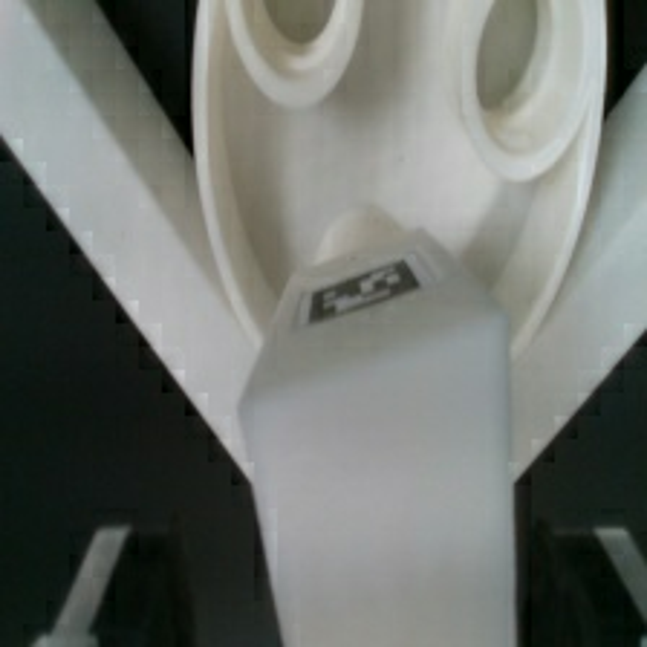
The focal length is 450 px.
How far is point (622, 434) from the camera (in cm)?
17.3
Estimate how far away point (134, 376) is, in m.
0.17
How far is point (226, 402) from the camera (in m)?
0.14
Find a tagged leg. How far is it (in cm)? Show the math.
Location: (376, 405)
Opposite edges: (248, 447), (507, 436)
Span in the image = sqrt((507 - 248)^2 + (447 - 436)^2) = 259 px
True span ≈ 3.6 cm
Distance from the camera = focal length * true span / span in the image = 450 * 3.6 / 259 = 6.3 cm
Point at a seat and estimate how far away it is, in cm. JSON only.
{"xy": [362, 131], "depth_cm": 13.8}
